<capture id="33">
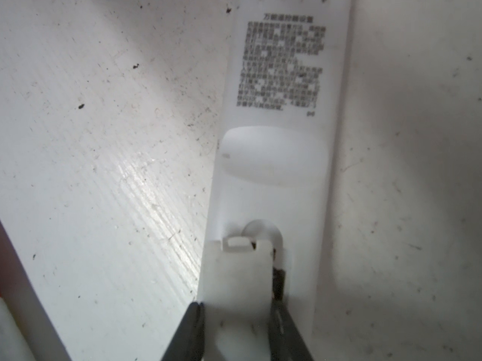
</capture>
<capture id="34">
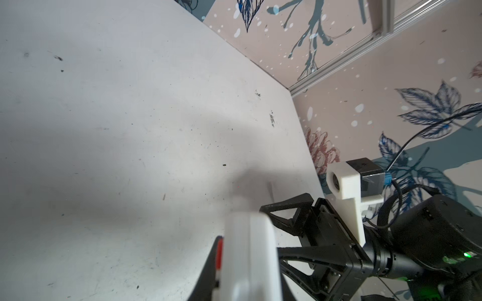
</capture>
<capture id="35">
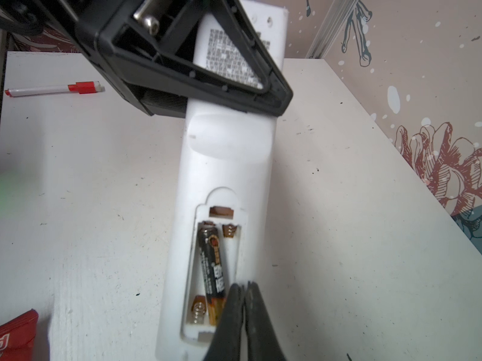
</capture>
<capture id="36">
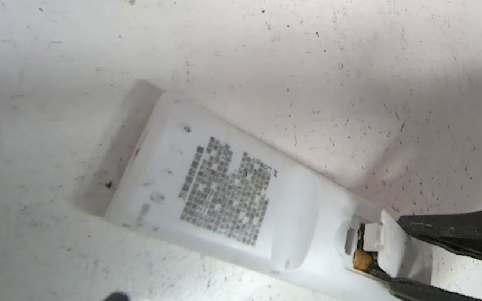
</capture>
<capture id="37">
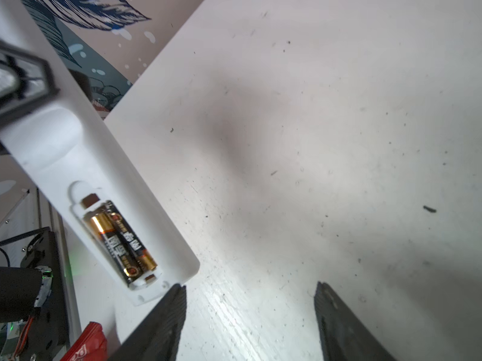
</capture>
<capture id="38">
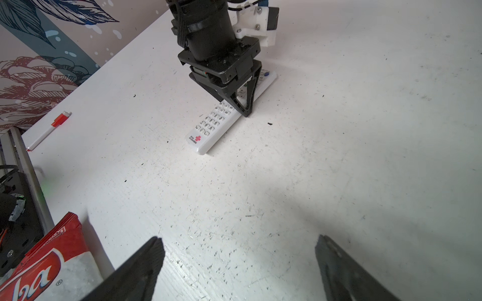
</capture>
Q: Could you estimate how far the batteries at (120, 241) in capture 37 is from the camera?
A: 4.9 inches
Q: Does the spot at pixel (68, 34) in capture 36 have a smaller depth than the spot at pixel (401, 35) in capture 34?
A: yes
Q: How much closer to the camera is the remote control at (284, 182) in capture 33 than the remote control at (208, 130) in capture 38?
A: 6.4 inches
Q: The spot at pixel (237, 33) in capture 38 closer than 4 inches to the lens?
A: no
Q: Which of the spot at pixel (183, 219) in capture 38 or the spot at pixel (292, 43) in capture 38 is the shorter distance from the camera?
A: the spot at pixel (183, 219) in capture 38
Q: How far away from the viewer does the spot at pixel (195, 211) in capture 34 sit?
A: 9.9 inches
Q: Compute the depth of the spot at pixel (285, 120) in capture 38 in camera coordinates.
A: 10.4 inches
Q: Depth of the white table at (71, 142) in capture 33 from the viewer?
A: 5.1 inches
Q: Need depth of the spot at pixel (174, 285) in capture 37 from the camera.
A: 3.5 inches
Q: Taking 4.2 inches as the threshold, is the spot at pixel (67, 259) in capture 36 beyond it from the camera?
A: yes
